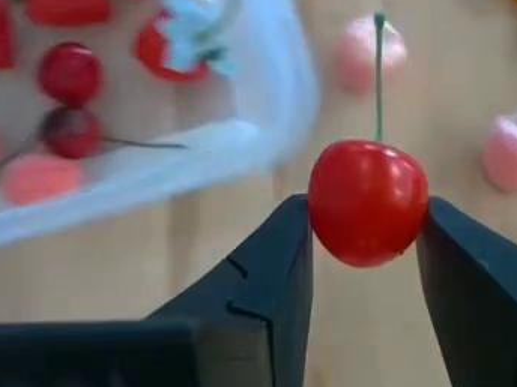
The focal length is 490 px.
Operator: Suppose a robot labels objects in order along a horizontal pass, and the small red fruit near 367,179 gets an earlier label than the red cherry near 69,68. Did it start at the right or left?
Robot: Right.
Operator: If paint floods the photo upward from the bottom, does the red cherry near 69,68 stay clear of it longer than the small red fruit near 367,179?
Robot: Yes.
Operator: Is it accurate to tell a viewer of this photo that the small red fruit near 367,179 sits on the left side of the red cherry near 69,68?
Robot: No.
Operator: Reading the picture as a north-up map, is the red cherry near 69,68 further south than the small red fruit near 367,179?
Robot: No.
